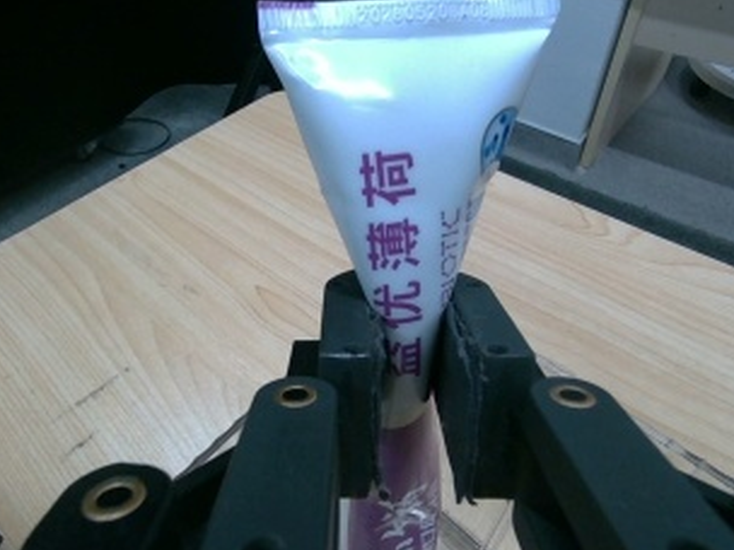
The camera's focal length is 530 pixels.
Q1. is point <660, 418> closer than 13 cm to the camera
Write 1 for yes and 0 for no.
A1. 0

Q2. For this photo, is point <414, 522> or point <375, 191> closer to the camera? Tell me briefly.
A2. Point <375, 191>, it seems.

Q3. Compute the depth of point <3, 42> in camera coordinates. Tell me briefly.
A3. Around 110.4 cm.

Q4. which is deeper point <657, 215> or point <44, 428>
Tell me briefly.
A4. Point <657, 215>.

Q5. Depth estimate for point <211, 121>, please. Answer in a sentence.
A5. It's about 162.1 cm away.

